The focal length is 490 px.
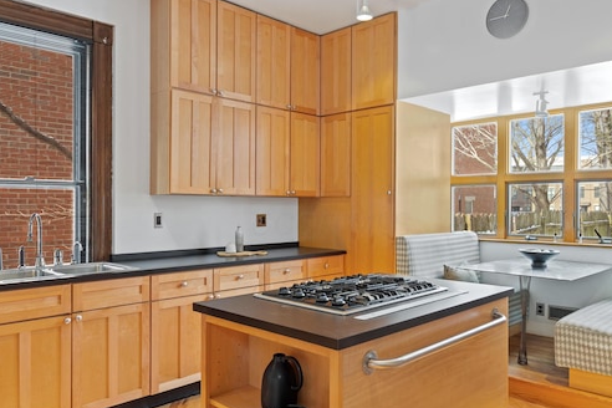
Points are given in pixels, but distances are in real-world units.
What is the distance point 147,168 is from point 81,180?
1.46 ft

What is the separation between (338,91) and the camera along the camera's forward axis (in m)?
4.37

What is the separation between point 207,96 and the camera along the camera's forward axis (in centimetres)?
368

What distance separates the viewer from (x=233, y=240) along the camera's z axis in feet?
13.7

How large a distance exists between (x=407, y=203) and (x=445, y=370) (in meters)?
2.34

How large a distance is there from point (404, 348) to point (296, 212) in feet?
10.3

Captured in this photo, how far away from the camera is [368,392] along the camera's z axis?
1.49 meters

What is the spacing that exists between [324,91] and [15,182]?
8.39ft

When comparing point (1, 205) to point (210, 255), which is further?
point (210, 255)

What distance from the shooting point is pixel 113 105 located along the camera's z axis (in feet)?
11.5

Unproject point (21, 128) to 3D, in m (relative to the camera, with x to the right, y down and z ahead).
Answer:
(-1.80, -0.47, 3.21)

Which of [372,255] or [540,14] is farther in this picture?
[372,255]

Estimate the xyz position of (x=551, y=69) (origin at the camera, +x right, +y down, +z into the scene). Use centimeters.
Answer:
(160, -88, 312)

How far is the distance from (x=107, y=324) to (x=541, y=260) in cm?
301

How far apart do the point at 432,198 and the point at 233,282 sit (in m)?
2.01

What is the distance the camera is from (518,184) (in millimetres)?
4503

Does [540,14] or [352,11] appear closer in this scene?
[540,14]

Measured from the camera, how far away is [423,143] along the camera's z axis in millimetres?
4293

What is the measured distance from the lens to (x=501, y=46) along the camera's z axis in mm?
3386

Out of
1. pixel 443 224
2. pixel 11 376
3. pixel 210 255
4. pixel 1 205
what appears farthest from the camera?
pixel 443 224

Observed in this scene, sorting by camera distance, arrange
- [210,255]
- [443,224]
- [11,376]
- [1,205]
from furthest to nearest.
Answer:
[443,224]
[210,255]
[1,205]
[11,376]

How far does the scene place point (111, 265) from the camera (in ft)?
10.7

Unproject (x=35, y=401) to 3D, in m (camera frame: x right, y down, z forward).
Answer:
(-1.42, 1.04, 2.60)
